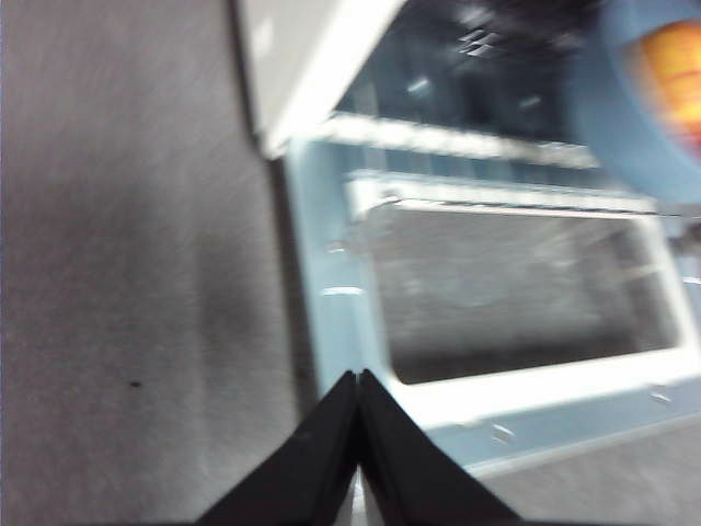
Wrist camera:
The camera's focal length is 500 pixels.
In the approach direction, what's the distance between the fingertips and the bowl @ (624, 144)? ~17.4 centimeters
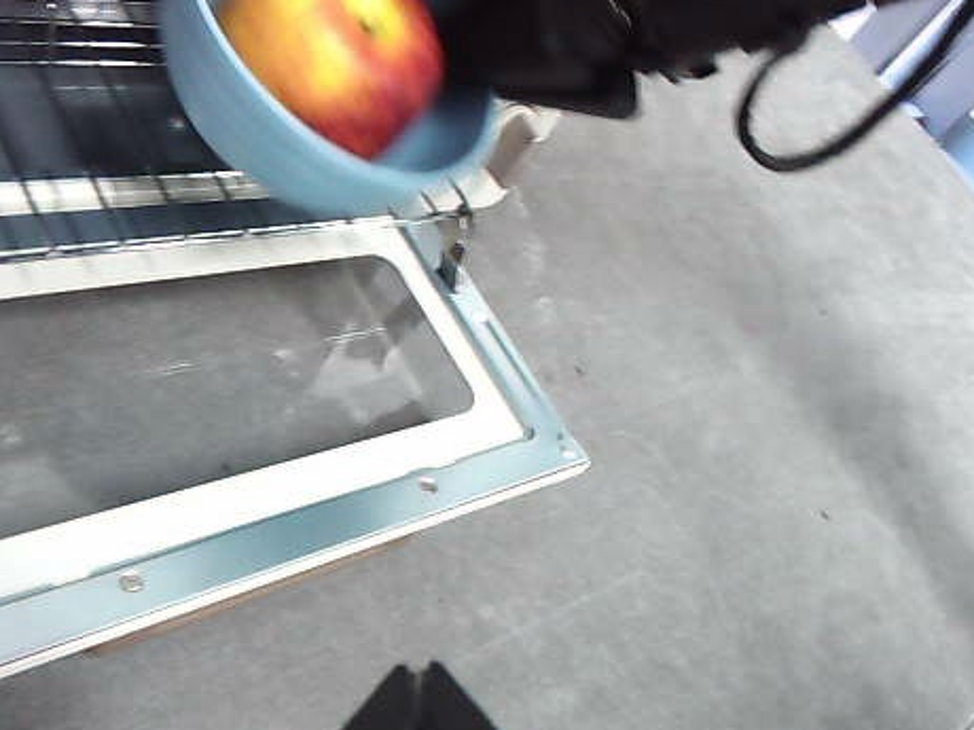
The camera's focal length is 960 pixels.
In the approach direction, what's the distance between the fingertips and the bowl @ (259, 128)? ~22.1 centimeters
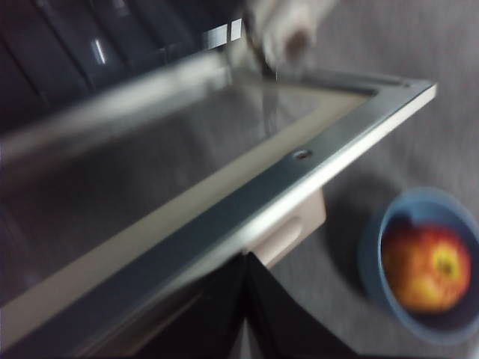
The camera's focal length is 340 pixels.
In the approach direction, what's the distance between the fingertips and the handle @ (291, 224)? ~3.6 centimeters
